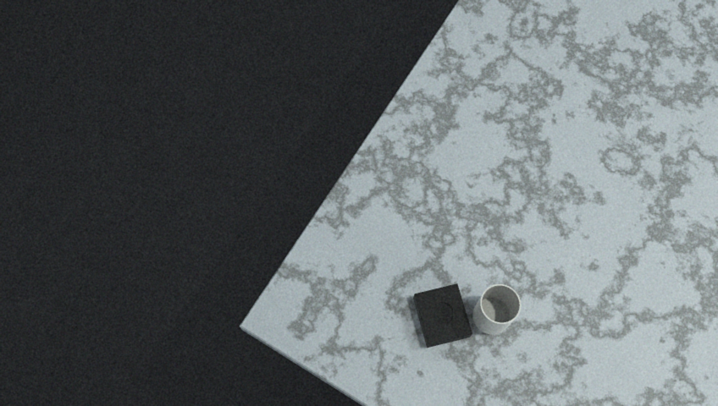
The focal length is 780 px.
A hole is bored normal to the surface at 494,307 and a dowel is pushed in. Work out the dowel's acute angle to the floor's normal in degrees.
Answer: About 0°
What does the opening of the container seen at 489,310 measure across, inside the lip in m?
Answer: About 0.05 m
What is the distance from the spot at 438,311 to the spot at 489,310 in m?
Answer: About 0.08 m
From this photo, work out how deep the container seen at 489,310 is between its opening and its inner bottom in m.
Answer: About 0.07 m
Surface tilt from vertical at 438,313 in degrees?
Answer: About 90°
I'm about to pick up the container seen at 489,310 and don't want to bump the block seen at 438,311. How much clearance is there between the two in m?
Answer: About 0.01 m
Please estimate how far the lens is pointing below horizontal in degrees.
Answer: About 70°
